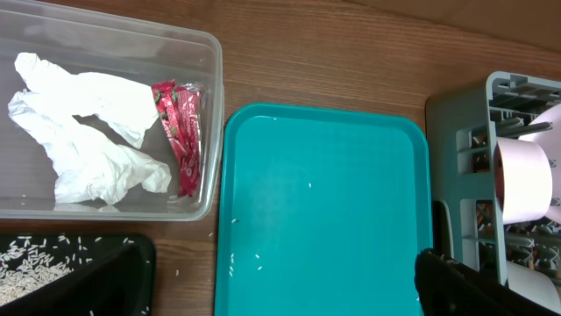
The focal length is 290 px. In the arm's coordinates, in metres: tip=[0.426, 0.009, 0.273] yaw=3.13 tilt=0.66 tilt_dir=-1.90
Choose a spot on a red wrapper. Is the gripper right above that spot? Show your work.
Red wrapper: pixel (180, 99)
Spot straight below the gripper: (226, 220)
Gap right in the picture ≈ -0.063 m
Gap up in the picture ≈ 0.139 m
Picture right, in the arm's axes = (cos(yaw), sin(yaw)) = (cos(3.13), sin(3.13)) = (-1.000, 0.012)
Picture up, in the arm's axes = (-sin(yaw), cos(yaw)) = (-0.012, -1.000)
Move = gap right × picture right + gap up × picture up = -0.063 × (-1.000, 0.012) + 0.139 × (-0.012, -1.000) = (0.061, -0.140) m
Goal = tip + move = (0.426, 0.009) + (0.061, -0.140) = (0.487, -0.131) m
Distance to move = √(0.061² + (-0.140)²) = 0.153 m
Lined up (within 0.02 m)? 0.153 ≥ 0.02, so no
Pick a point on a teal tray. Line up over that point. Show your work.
Teal tray: pixel (326, 193)
Spot straight below the gripper: (226, 220)
Gap right in the picture ≈ 0.134 m
Gap up in the picture ≈ 0.037 m
Picture right, in the arm's axes = (cos(yaw), sin(yaw)) = (cos(3.13), sin(3.13)) = (-1.000, 0.012)
Picture up, in the arm's axes = (-sin(yaw), cos(yaw)) = (-0.012, -1.000)
Move = gap right × picture right + gap up × picture up = 0.134 × (-1.000, 0.012) + 0.037 × (-0.012, -1.000) = (-0.134, -0.035) m
Goal = tip + move = (0.426, 0.009) + (-0.134, -0.035) = (0.292, -0.026) m
Distance to move = √((-0.134)² + (-0.035)²) = 0.138 m
Lined up already (within 0.02 m)? 0.138 ≥ 0.02, so no
